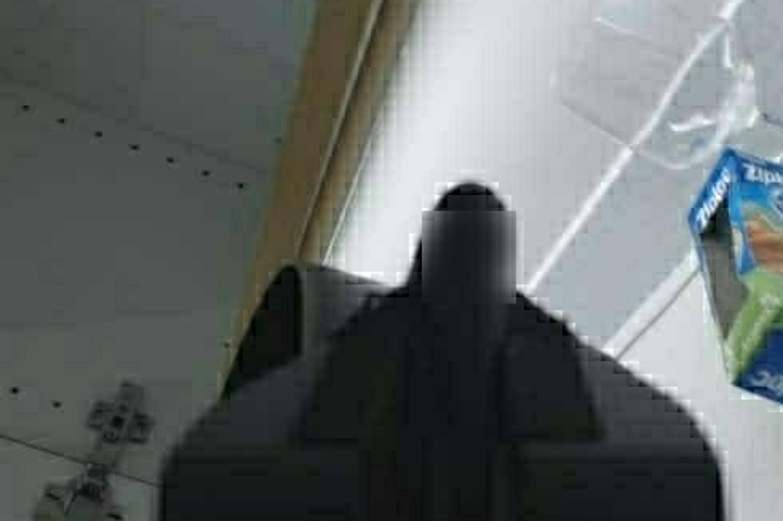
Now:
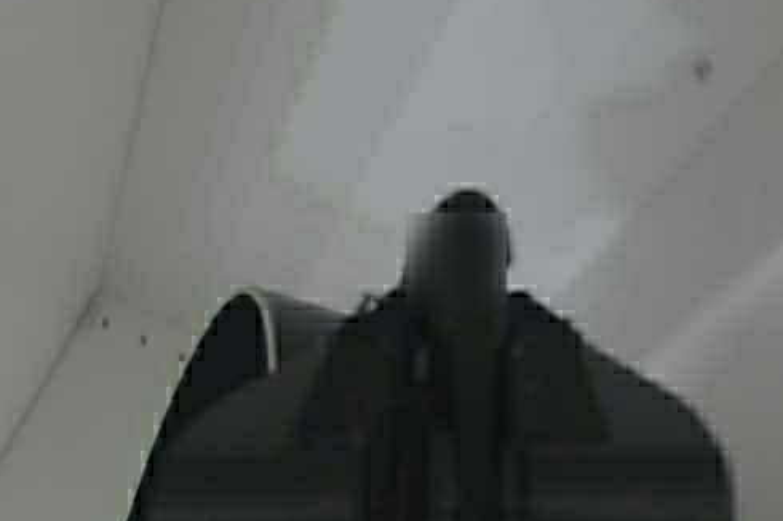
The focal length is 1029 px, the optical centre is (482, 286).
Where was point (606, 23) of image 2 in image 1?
out of view
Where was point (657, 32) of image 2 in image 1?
out of view
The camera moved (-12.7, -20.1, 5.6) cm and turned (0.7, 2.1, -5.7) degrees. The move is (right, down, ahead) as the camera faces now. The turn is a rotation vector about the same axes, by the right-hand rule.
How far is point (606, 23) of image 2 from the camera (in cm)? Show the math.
Match in image 1: out of view, so can't triangulate
Depth ≈ 44.9 cm
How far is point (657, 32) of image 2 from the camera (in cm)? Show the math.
Match in image 1: out of view, so can't triangulate
Depth ≈ 44.3 cm
